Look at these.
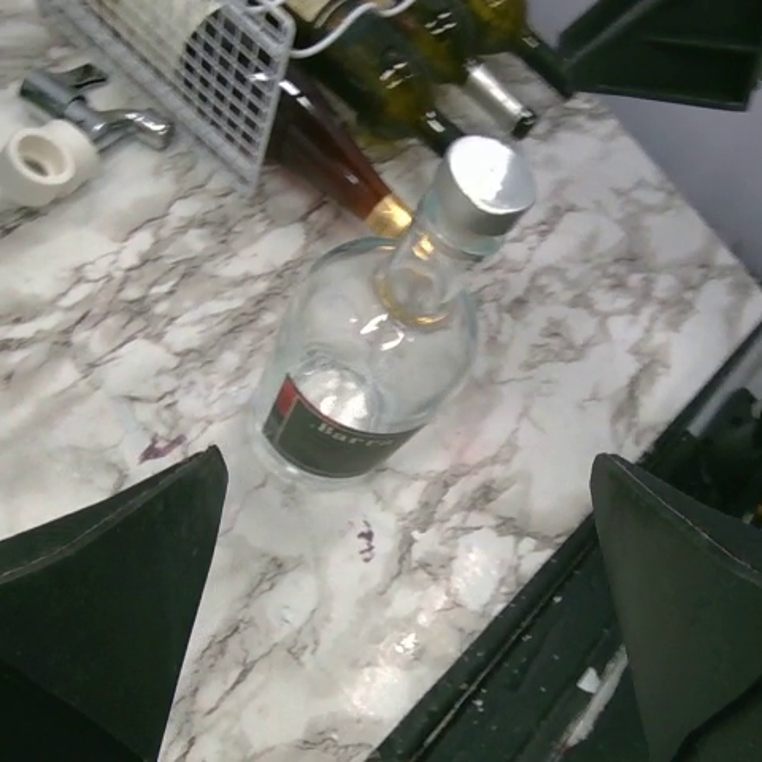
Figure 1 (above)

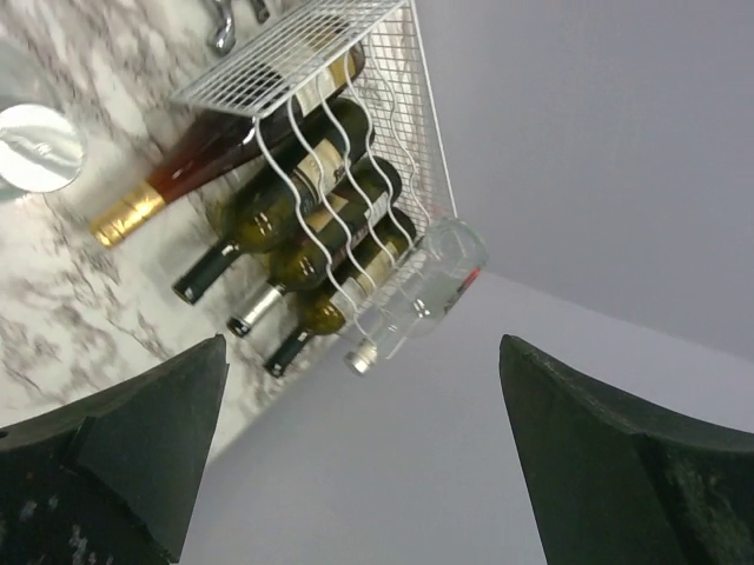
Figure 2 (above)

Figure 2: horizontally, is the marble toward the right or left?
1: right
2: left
2
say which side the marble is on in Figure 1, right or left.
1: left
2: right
1
